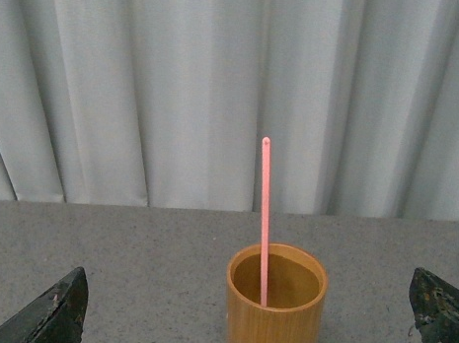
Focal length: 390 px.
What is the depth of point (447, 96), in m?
0.573
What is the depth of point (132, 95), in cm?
56.6
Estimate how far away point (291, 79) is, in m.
0.551
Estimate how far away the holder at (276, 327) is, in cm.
32.1
